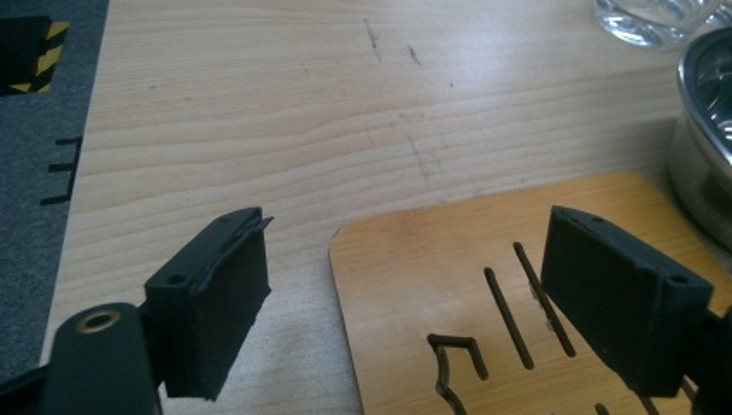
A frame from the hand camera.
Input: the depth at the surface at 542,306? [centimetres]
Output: It's roughly 13.2 cm from the lens.
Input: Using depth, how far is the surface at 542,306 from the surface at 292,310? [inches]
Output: It's about 3.5 in.
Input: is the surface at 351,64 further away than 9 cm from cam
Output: yes
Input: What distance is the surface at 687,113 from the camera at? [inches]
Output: Maybe 5.5 in.
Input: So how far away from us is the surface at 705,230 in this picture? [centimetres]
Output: 16.0 cm.
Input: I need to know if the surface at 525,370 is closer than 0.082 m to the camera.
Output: no
